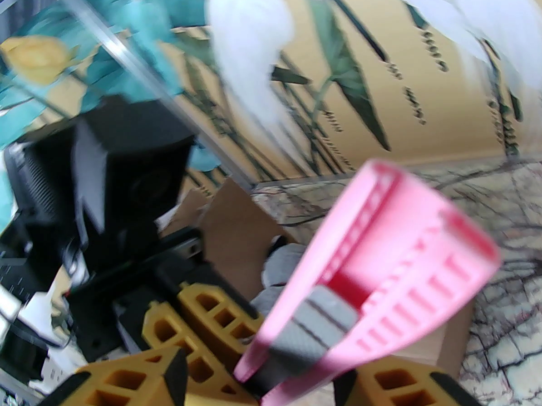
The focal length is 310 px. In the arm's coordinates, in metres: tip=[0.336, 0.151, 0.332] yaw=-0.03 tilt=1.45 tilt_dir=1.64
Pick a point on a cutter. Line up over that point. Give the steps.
Cutter: at (400, 259)
Going straight down, the gripper lands at: (268, 336)
Offset right in the image ≈ 0.050 m
Offset up in the image ≈ -0.008 m, after correcting for the viewing angle (in raw pixels, the point is above the landing spot)
Image right, in the arm's axes = (cos(yaw), sin(yaw)) = (cos(-0.03), sin(-0.03)) = (1.000, -0.030)
Image up, in the arm's axes = (-sin(yaw), cos(yaw)) = (0.030, 1.000)
Move = offset right * image right + offset up * image up = 0.050 * (1.000, -0.030) + (-0.008) * (0.030, 1.000) = (0.050, -0.009) m
New position = tip + move = (0.336, 0.151) + (0.050, -0.009) = (0.386, 0.142) m
Length of the move = sqrt(0.050^2 + (-0.009)^2) = 0.051 m
Lined up already (within 0.02 m)? 0.051 >= 0.02, so no
